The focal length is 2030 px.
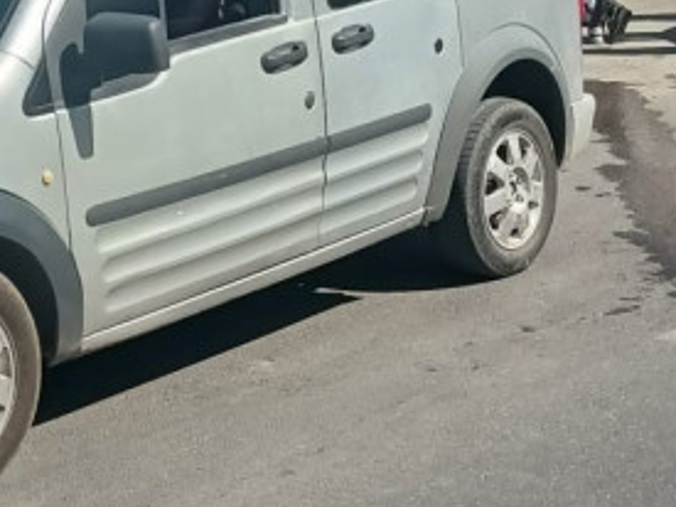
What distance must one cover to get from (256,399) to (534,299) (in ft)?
4.67

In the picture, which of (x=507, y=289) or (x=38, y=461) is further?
(x=507, y=289)

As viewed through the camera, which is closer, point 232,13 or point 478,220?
point 232,13

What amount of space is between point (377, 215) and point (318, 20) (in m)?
0.73

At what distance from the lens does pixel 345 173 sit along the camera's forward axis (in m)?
6.37

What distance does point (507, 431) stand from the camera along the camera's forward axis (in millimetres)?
5674

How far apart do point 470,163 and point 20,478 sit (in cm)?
218

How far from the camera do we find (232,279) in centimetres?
602

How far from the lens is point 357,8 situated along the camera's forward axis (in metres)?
6.36

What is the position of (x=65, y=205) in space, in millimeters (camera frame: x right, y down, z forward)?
(-729, -128, 5397)

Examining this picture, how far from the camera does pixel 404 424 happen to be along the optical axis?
5.77 metres

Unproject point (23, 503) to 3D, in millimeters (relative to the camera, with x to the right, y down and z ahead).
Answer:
(-813, 644, 5246)

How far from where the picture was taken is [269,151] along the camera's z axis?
237 inches

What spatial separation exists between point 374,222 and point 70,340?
1.42m

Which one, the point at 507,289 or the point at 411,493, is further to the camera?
the point at 507,289

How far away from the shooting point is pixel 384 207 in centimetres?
660

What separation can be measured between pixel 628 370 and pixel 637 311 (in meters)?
0.72

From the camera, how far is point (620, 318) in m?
6.82

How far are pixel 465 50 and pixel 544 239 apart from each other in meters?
0.98

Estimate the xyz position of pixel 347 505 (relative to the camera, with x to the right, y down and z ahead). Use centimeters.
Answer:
(2, 63, 513)

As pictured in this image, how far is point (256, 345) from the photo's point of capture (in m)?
6.61
